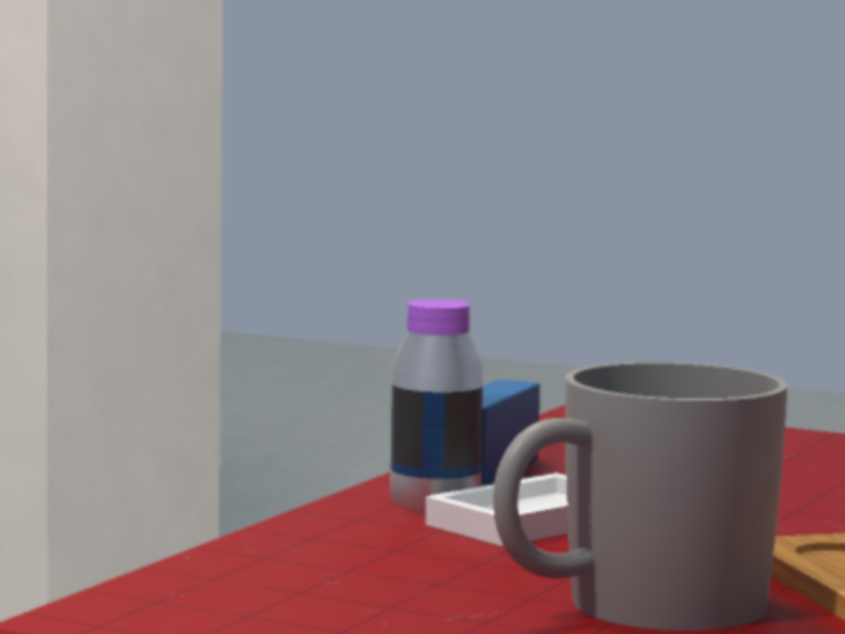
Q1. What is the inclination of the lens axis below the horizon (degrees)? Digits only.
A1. 8

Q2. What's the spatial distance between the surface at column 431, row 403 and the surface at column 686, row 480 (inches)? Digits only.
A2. 9.0

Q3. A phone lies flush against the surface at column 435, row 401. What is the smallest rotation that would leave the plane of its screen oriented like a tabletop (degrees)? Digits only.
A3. 90

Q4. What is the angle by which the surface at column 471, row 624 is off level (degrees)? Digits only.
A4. 0

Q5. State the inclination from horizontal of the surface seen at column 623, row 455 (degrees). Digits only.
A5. 88

